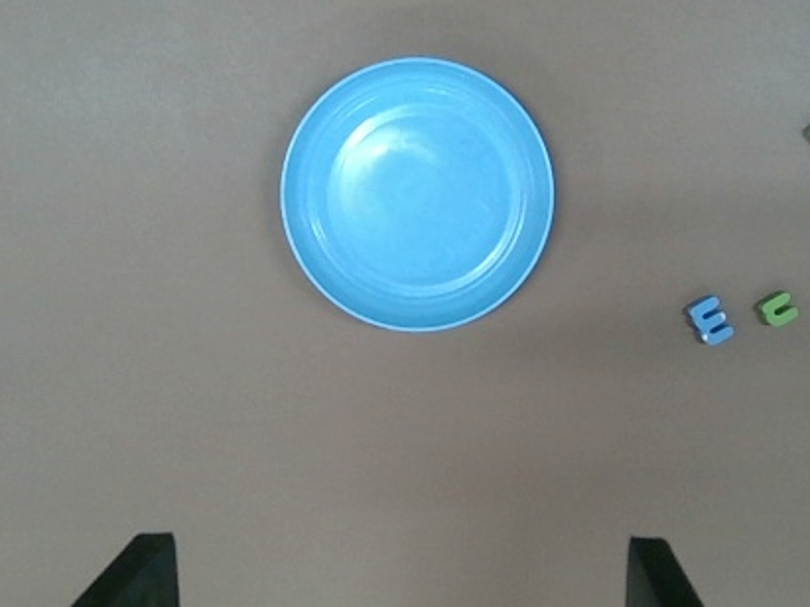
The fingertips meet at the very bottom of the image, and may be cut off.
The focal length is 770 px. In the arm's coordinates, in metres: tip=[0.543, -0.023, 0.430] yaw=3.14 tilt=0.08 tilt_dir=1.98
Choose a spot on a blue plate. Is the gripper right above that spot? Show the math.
Blue plate: pixel (418, 174)
Going straight down, the gripper lands at: (418, 283)
Offset right in the image ~ 0.002 m
Offset up in the image ~ 0.083 m
Image right, in the arm's axes = (cos(yaw), sin(yaw)) = (cos(3.14), sin(3.14)) = (-1.000, 0.002)
Image up, in the arm's axes = (-sin(yaw), cos(yaw)) = (-0.002, -1.000)
Move = offset right * image right + offset up * image up = 0.002 * (-1.000, 0.002) + 0.083 * (-0.002, -1.000) = (-0.002, -0.083) m
New position = tip + move = (0.543, -0.023) + (-0.002, -0.083) = (0.541, -0.106) m
Length of the move = sqrt((-0.002)**2 + (-0.083)**2) = 0.083 m
Lined up (within 0.02 m)? 0.083 >= 0.02, so no
